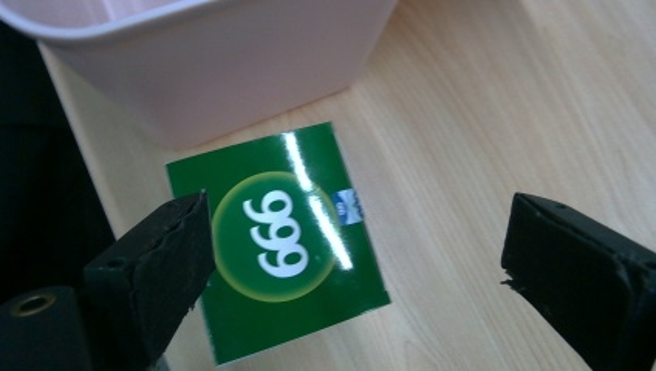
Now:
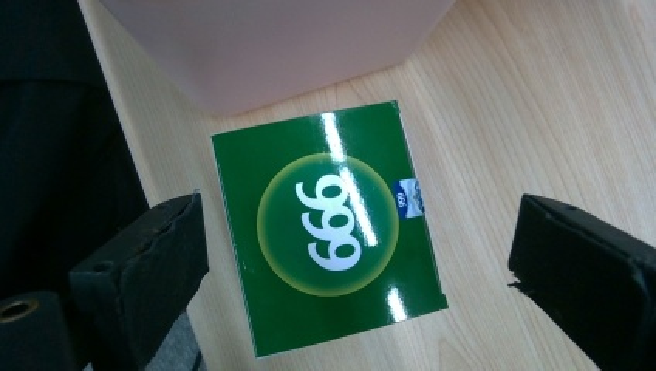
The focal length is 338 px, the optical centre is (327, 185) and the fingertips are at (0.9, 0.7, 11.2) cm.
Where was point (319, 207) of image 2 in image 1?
[267, 221]
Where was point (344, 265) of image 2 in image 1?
[292, 271]
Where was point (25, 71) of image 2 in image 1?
out of view
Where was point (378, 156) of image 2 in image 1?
[318, 171]
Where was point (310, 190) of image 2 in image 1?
[257, 206]
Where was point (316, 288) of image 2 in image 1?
[268, 295]
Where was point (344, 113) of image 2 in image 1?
[284, 135]
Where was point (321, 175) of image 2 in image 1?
[266, 192]
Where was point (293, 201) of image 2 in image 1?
[242, 217]
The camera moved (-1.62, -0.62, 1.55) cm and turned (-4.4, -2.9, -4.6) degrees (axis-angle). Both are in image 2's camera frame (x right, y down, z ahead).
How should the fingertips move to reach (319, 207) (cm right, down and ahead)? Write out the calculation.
Match in image 1: (267, 221)
Lens distortion: small
Without the rotation = (267, 221) rotated by (4.4, 2.9, 4.6) degrees = (283, 191)
Disparity in x = 283 − 319 = -36 px
Pixels from centre = 283 − 327 = -44 px
Depth = (focal length × move right − pixels from centre × move ahead) ÷ disparity = (338 × (-1.62) − (-44) × 1.55) ÷ (-36) = (-547.56 − (-68.2)) ÷ (-36) = -479.36 ÷ (-36) = 13.3 cm
Right of the camera = (x − centre x) × depth ÷ focal length = (319 − 327) × 13.3 ÷ 338 = -0.3 cm
Down from the camera = (y − centre y) × depth ÷ focal length = (207 − 185) × 13.3 ÷ 338 = 0.9 cm
Offset = (right, down, depth) − fingertips = (-0.3, 0.9, 13.3) − (0.9, 0.7, 11.2) = (-1.2, 0.2, 2.1) cm
Is that point where the fingertips would close? no
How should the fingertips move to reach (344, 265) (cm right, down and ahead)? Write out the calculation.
Match in image 1: (292, 271)
Lens distortion: small
Without the rotation = (292, 271) rotated by (4.4, 2.9, 4.6) degrees = (304, 241)
Disparity in x = 304 − 344 = -40 px
Pixels from centre = 304 − 327 = -23 px
Depth = (focal length × move right − pixels from centre × move ahead) ÷ disparity = (338 × (-1.62) − (-23) × 1.55) ÷ (-40) = (-547.56 − (-35.65)) ÷ (-40) = -511.91 ÷ (-40) = 12.8 cm
Right of the camera = (x − centre x) × depth ÷ focal length = (344 − 327) × 12.8 ÷ 338 = 0.6 cm
Down from the camera = (y − centre y) × depth ÷ focal length = (265 − 185) × 12.8 ÷ 338 = 3.0 cm
Offset = (right, down, depth) − fingertips = (0.6, 3.0, 12.8) − (0.9, 0.7, 11.2) = (-0.3, 2.3, 1.6) cm
Is that point where the fingertips would close? no
